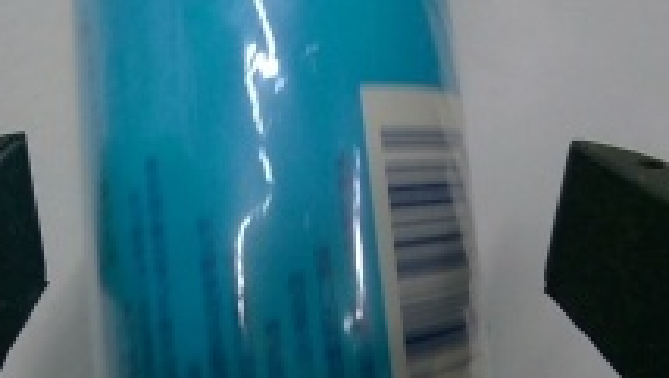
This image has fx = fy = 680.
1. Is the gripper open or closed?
It is open.
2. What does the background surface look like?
A plain, pale grey or white surface.
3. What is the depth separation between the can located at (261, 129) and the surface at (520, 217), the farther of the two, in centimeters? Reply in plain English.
The depth gap between the can located at (261, 129) and the farther surface at (520, 217) is 6.6 centimeters.
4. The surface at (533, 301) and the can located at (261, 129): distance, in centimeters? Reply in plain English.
The surface at (533, 301) and the can located at (261, 129) are 8.7 centimeters apart.
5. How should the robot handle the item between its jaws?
Grip it gently and evenly on both sides, since its shiny plastic wrapping could slip or tear.
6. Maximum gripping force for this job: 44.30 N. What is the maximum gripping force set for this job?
The maximum gripping force is 44.30 N.
